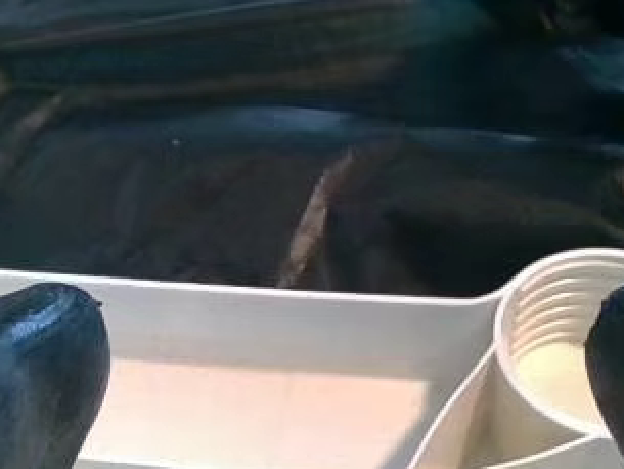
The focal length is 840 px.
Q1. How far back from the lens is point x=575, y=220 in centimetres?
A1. 25.7

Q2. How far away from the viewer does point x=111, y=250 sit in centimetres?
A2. 27.8

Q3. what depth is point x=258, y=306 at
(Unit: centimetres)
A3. 21.8

